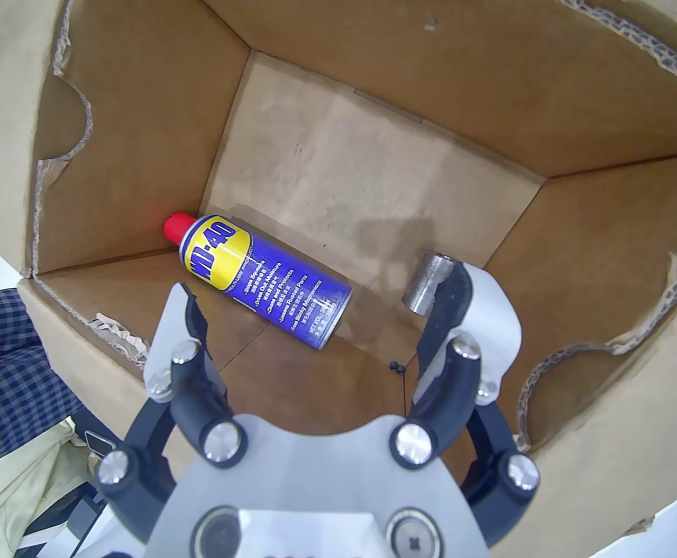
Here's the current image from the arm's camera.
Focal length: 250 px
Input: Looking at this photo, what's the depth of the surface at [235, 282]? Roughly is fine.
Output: Around 22 cm
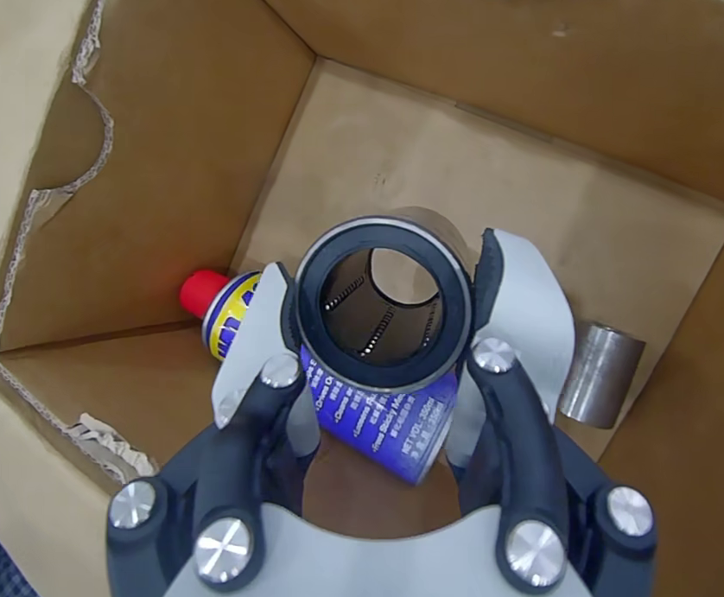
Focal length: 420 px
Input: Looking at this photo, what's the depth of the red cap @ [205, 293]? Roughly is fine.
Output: Around 28 cm
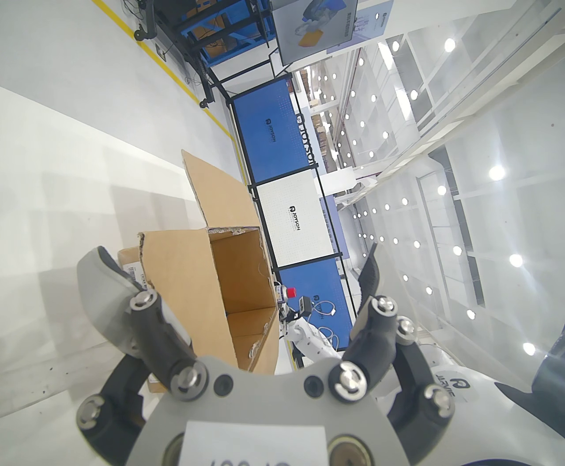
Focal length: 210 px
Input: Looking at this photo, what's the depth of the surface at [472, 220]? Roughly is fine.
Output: Around 404 cm
